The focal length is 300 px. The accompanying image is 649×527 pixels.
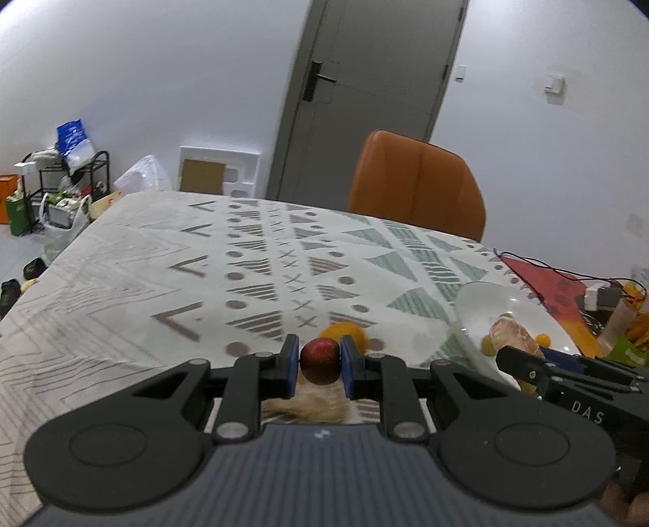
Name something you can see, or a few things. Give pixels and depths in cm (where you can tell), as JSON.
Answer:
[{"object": "small dark red fruit", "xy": [321, 360], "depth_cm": 12.7}, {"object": "orange", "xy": [343, 330]}, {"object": "rack", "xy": [61, 191]}, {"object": "small box", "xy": [600, 298]}]

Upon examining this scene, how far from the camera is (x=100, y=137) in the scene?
1.308 m

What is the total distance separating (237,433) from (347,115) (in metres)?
1.759

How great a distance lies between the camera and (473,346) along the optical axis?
25.0 centimetres

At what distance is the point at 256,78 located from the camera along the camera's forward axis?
135.5cm

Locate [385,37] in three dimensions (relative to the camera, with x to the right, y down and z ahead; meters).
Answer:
(0.363, -1.322, 1.301)

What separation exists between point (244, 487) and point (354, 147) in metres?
1.798

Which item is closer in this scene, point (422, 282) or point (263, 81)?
point (422, 282)

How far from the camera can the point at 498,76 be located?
1.063 m

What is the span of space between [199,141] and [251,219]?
1362 mm

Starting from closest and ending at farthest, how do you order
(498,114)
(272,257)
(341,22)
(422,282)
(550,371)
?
(550,371) → (272,257) → (422,282) → (498,114) → (341,22)

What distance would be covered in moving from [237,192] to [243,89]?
59.7 cm

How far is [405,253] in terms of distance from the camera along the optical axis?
1.497ft

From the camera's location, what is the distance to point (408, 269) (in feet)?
1.357

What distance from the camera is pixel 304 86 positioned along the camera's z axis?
1.421 metres

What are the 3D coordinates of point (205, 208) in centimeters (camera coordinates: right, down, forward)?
(-18.0, -9.6, 43.5)

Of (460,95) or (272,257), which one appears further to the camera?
(460,95)

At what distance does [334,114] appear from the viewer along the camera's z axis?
5.046 ft
